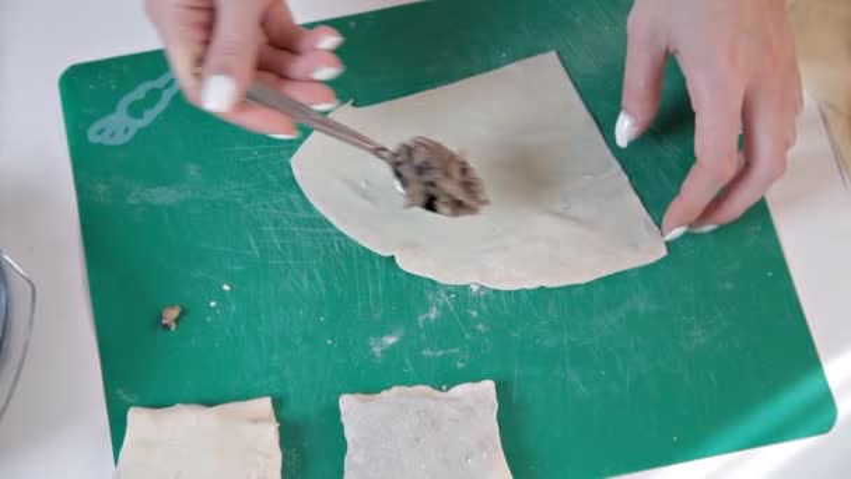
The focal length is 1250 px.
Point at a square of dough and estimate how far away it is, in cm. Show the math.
Location: (517, 171)
Edges: (293, 160), (643, 207)
Span in pixels = √((643 − 293)² + (207 − 160)²) = 353 px
Real span ≈ 17.0 cm
Depth = focal length × real span / span in pixels = 1250 × 17.0 / 353 = 60.2 cm
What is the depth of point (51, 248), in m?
0.591
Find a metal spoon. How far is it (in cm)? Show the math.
Location: (409, 160)
Edges: (249, 87), (487, 202)
Span in pixels = √((487 − 249)² + (202 − 87)²) = 264 px
Real span ≈ 12.0 cm
Depth = focal length × real span / span in pixels = 1250 × 12.0 / 264 = 56.8 cm
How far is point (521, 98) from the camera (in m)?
0.620
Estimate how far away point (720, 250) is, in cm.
59.4
